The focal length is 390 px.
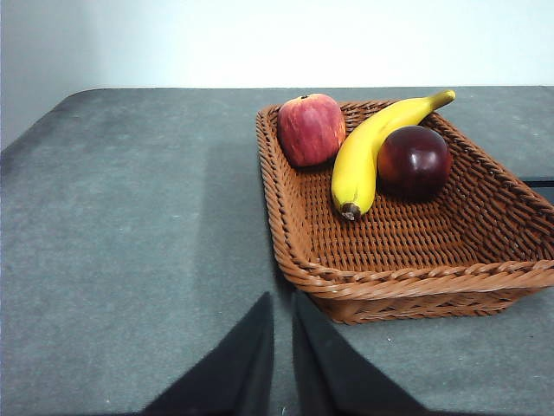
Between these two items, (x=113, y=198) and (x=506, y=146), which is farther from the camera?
(x=506, y=146)

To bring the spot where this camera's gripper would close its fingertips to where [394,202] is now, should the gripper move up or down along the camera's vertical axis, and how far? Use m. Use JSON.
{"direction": "up", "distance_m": 0.035}

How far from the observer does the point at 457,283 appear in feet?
0.699

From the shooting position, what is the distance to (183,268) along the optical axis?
0.999 feet

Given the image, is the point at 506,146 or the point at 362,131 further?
the point at 506,146

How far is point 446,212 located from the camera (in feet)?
1.166

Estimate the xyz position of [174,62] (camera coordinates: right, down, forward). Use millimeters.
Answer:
(-186, -248, 674)

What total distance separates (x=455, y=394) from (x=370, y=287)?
0.081m

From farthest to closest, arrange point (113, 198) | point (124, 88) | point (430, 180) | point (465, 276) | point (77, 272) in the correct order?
point (124, 88), point (113, 198), point (430, 180), point (77, 272), point (465, 276)

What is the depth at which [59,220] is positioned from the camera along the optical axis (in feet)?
1.162

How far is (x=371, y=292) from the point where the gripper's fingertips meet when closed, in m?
0.099

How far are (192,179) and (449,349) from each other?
29.2cm

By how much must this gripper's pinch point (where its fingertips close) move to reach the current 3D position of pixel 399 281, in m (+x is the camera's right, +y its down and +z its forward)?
(0.062, 0.010, 0.090)

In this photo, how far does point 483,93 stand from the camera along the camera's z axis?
2.312ft

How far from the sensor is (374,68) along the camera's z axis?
0.715m

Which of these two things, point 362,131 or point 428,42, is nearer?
point 362,131

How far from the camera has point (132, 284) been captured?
289 mm

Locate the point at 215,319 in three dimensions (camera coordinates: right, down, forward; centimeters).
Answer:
(-4.6, 7.4, 26.3)

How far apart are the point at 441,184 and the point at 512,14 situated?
0.522 metres

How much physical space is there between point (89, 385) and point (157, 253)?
0.379 feet

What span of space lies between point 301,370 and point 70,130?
1.754 feet

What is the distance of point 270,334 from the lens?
0.340 feet

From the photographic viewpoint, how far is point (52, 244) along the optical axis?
325mm

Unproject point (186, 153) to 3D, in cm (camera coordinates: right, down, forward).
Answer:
(-11.7, -6.6, 47.6)

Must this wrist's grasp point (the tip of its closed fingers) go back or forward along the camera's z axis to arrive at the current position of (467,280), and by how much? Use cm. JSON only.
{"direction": "forward", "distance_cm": 9.1}

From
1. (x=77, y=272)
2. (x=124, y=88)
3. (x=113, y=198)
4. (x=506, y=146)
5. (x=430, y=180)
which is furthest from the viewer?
(x=124, y=88)

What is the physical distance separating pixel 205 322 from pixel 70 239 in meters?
0.155
